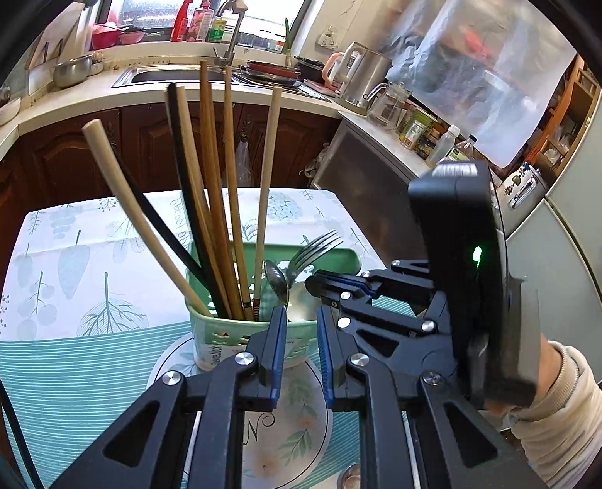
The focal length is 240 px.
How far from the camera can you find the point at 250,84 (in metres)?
0.699

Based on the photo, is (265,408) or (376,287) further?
(376,287)

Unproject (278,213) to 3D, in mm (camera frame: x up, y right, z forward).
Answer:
(58, -41, 437)

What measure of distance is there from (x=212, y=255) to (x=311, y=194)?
42.0cm

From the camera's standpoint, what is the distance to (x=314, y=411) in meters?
0.228

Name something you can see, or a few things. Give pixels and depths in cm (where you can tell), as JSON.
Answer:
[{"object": "cream sleeve", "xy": [562, 410]}, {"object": "chopsticks", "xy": [213, 193]}, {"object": "fork", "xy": [313, 249]}, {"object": "floral plate", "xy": [292, 429], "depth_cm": 20.5}, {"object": "green utensil holder", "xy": [238, 336], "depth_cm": 13.4}, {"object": "teal striped cloth", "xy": [68, 363]}]

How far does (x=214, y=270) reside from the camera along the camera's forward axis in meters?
0.125

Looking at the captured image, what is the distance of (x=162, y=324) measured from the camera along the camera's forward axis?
23.3 cm

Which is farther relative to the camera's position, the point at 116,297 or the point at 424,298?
the point at 116,297

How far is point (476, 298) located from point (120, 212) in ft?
1.421

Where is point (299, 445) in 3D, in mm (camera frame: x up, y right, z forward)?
(-221, -1, 193)

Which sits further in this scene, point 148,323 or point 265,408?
point 148,323

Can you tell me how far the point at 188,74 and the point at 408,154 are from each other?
0.883 m

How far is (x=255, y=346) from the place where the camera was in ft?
0.290

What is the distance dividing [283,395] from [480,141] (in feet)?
3.096

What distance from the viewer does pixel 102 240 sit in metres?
0.260

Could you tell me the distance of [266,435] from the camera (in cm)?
19.1

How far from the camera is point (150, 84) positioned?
18.74 inches
